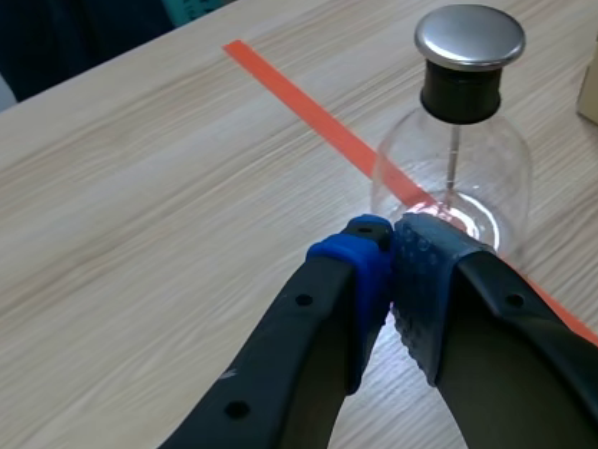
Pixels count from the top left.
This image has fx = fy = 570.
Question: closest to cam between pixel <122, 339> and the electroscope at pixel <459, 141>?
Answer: the electroscope at pixel <459, 141>

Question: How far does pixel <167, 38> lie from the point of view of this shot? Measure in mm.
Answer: 558 mm

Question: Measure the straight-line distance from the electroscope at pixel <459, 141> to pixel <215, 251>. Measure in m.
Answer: 0.185 m

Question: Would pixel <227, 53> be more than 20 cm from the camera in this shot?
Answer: yes

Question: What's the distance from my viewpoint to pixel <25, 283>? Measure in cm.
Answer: 39.9 cm

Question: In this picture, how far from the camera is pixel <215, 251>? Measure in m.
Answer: 0.388 m

